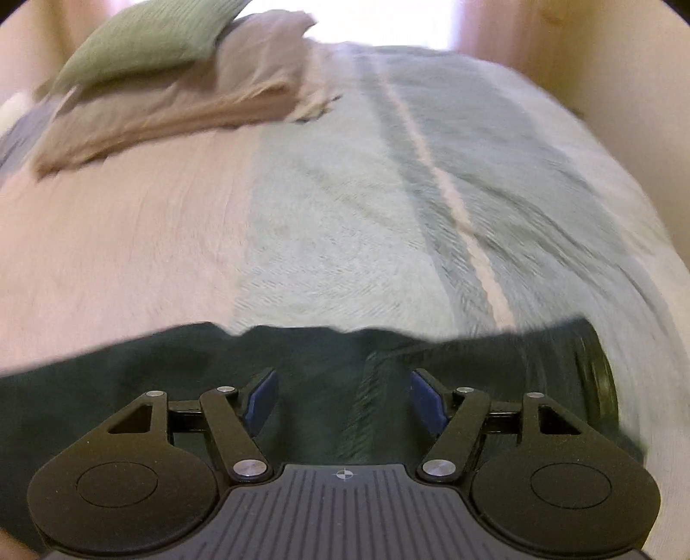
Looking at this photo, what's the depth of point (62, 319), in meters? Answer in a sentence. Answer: From the viewpoint of this photo, point (62, 319) is 0.303 m away.
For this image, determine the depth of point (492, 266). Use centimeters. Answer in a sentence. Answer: Seen from the camera, point (492, 266) lies at a depth of 32.6 cm.
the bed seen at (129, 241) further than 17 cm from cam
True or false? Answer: true
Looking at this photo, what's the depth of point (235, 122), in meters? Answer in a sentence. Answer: The z-distance from the camera to point (235, 122) is 0.511 m.
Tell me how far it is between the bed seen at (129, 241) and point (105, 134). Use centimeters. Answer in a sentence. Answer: The segment joining the bed seen at (129, 241) and point (105, 134) has a length of 36.0 cm.
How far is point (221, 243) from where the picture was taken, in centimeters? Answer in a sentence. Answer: The depth of point (221, 243) is 35.4 cm.
